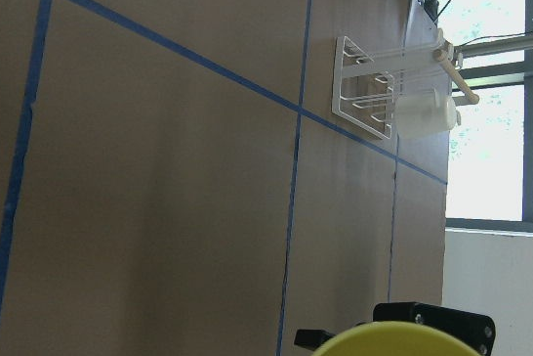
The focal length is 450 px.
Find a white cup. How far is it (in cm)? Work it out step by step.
Location: (423, 113)
Edges: (420, 90), (429, 134)
Size in pixels = √((429 - 420)² + (134 - 90)²) = 45 px
Actual size ≈ 7.3 cm
Distance from the camera = focal length × actual size / size in pixels = 450 × 7.3 / 45 = 73.0 cm
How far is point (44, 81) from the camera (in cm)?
37.2
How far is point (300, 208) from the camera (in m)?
0.682
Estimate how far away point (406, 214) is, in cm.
104.3
